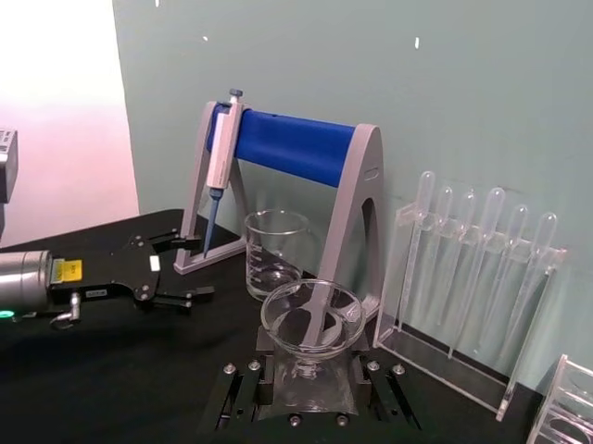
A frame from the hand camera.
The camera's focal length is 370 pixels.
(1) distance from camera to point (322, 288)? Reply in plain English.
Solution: The camera is separated from point (322, 288) by 16.4 centimeters.
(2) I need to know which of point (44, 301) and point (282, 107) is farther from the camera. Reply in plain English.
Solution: Of point (44, 301) and point (282, 107), the one sitting further away is point (282, 107).
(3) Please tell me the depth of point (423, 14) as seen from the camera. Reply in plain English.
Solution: The range from the camera to point (423, 14) is 39.5 centimeters.
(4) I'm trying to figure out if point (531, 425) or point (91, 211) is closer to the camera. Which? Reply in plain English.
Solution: In this photo, of point (531, 425) and point (91, 211), the one closer to the camera is point (531, 425).
